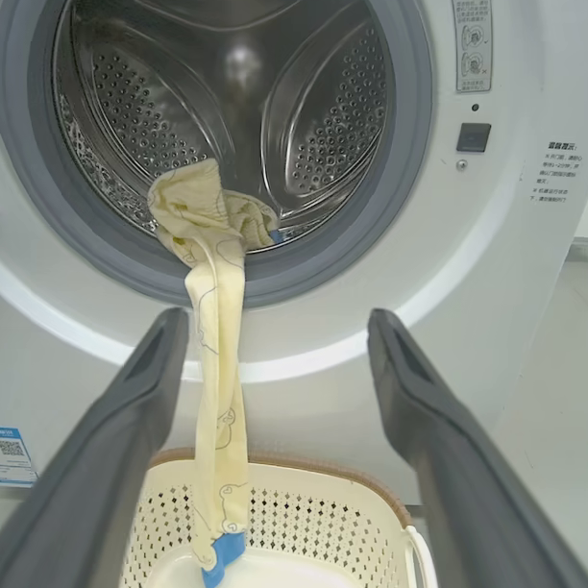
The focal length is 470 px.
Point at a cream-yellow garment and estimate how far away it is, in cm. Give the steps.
Pixel: (214, 222)
Endpoints: (206, 161), (249, 499)
Apparent span = √((249 - 206)² + (499 - 161)²) = 341 px
True span ≈ 36.0 cm
Distance from the camera = focal length · true span / apparent span = 470 · 36.0 / 341 = 49.6 cm
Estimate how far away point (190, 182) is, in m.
0.493
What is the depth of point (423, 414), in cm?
7.7
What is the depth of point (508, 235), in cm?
37.0
